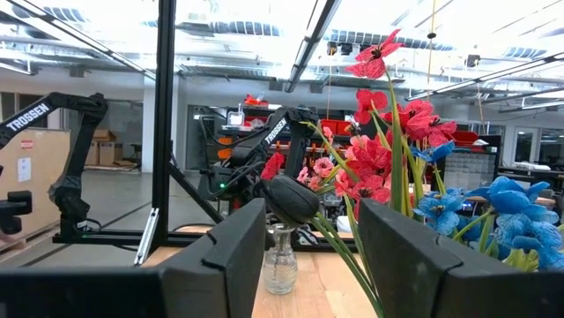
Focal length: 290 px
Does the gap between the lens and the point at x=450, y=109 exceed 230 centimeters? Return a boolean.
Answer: True
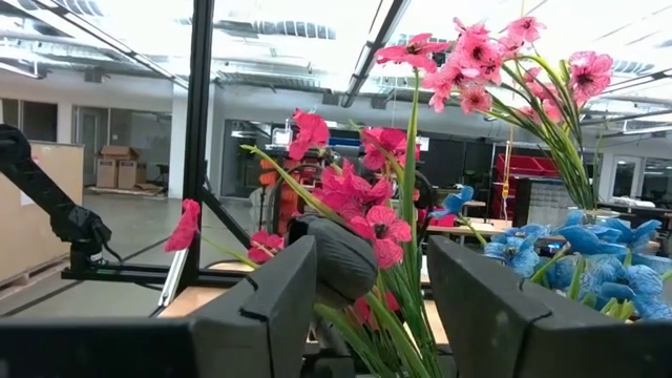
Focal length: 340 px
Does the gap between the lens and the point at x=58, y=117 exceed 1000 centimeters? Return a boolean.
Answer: False
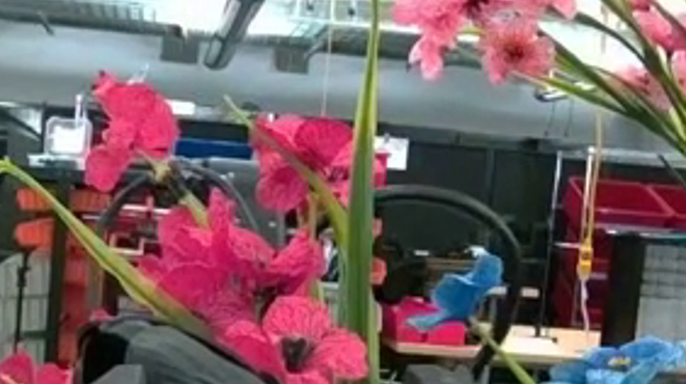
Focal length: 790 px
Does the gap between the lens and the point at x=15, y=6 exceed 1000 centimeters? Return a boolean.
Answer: False
